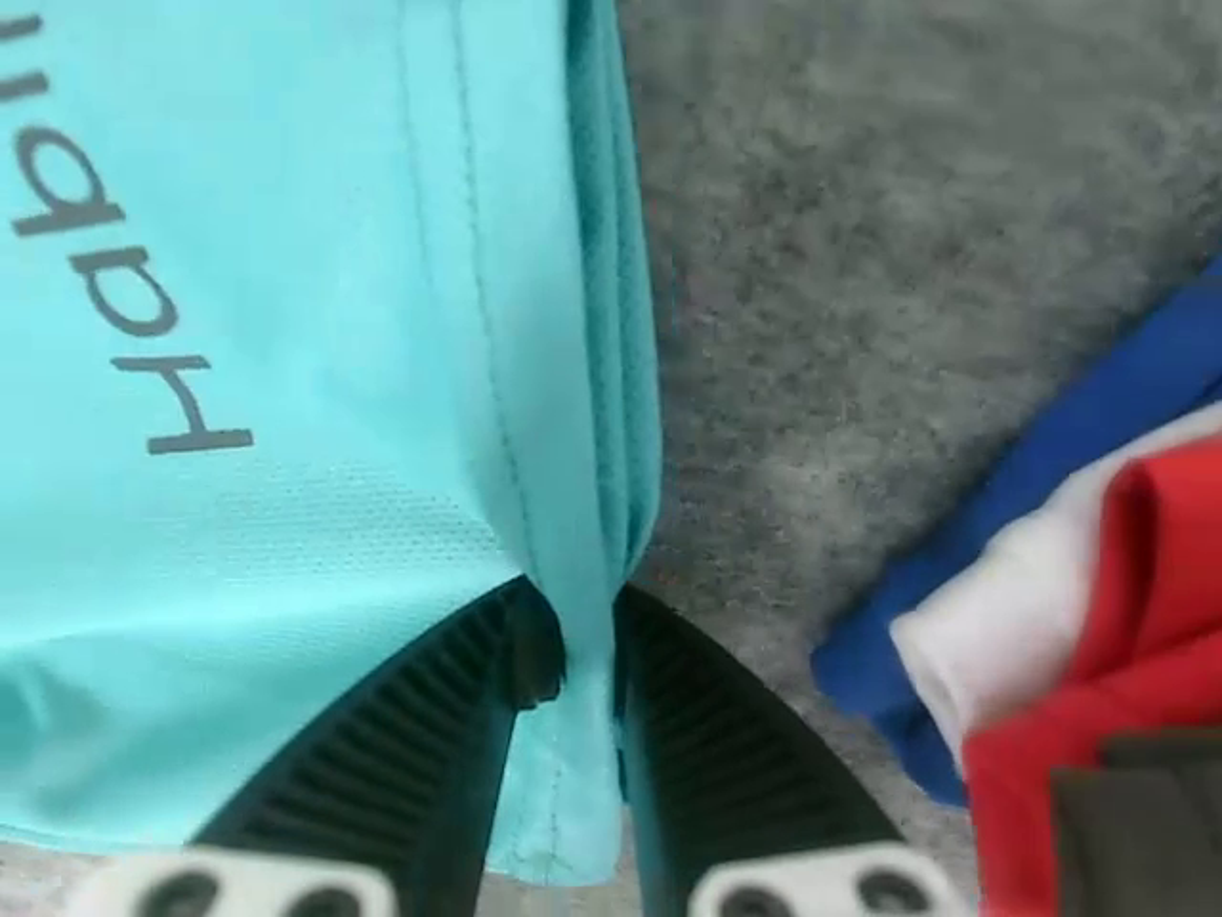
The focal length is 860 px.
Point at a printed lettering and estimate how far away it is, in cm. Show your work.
Pixel: (90, 211)
Edges: (56, 129), (70, 230)
Apparent size = √((70 − 56)² + (230 − 129)²) = 102 px
True size ≈ 1.3 cm
Distance from the camera = focal length × true size ÷ apparent size = 860 × 1.3 ÷ 102 = 11.0 cm
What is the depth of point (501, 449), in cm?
12.1
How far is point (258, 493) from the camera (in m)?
0.134
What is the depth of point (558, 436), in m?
0.120
